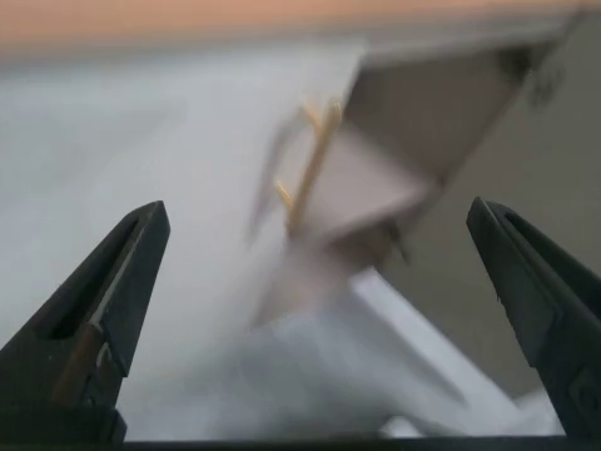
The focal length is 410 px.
Operator: Not the pixel distance, the real one: how far is the point at x=40, y=48 from the point at x=480, y=409 (inches)?
Robot: Approx. 43.3 inches
Operator: Distance of the point at x=483, y=55 from the lens (inches)?
Robot: Approx. 24.0 inches
Operator: Please report the distance between the lens and the point at x=65, y=64. I need it in inches.
Robot: Approx. 6.2 inches
